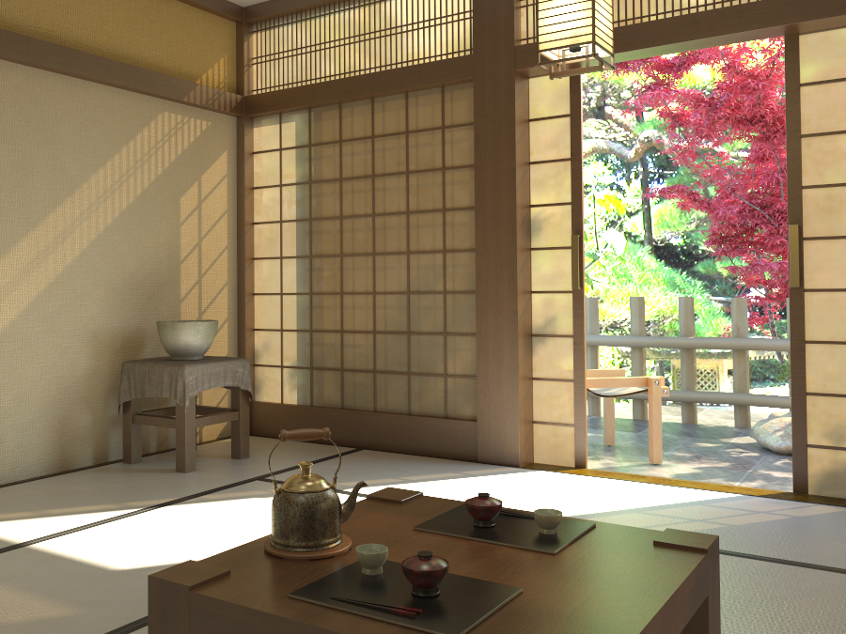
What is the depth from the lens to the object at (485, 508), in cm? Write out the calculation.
Edges: (465, 504), (502, 504)
Physical size across the view: about 10.0 cm
Size in pixels = 502 - 465 = 37 px
Focal length: about 830 px
Depth = focal length * physical size / size in pixels = 830 * 10.0 / 37 = 224.3 cm
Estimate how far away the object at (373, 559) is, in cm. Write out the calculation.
Edges: (371, 543), (371, 575)
Physical size across the view: about 7.4 cm
Size in pixels = 575 - 543 = 32 px
Depth = focal length * physical size / size in pixels = 830 * 7.4 / 32 = 191.9 cm
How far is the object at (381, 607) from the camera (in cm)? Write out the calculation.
Edges: (330, 597), (421, 614)
Physical size across the view: about 18.5 cm
Size in pixels = sqrt((421 - 330)^2 + (614 - 597)^2) = 93 px
Depth = focal length * physical size / size in pixels = 830 * 18.5 / 93 = 165.1 cm
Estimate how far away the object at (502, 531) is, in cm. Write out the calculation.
Edges: (415, 528), (595, 524)
Physical size across the view: about 48.5 cm
Size in pixels = sqrt((595 - 415)^2 + (528 - 524)^2) = 180 px
Depth = focal length * physical size / size in pixels = 830 * 48.5 / 180 = 223.6 cm
